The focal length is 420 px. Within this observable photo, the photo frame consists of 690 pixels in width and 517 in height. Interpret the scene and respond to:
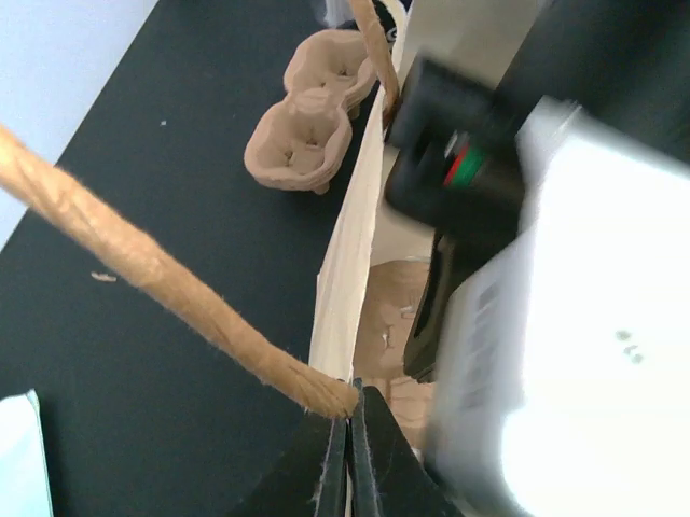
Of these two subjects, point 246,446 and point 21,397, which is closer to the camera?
point 246,446

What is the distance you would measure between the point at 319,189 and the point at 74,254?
0.327 m

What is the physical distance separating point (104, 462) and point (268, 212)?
301mm

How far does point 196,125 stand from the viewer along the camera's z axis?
57.6 centimetres

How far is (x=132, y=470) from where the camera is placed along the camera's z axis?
0.395 metres

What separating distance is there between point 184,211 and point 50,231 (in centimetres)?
20.4

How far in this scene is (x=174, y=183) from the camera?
0.539 meters

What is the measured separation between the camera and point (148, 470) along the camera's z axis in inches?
15.43

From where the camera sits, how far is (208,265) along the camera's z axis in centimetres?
47.3

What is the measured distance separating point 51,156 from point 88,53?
179 millimetres

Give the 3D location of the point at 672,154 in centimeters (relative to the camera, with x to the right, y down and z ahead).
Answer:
(7.0, -2.3, 9.0)

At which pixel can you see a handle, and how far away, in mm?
(162,280), 61 mm

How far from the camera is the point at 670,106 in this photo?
8.7 cm

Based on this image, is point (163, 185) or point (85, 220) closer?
point (85, 220)

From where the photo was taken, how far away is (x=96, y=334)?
1.541 feet

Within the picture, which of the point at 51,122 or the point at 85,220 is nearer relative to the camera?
the point at 85,220

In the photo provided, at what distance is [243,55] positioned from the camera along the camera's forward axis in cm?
61.8

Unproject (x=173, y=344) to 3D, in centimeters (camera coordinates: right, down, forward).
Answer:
(-18.2, 8.7, 44.2)
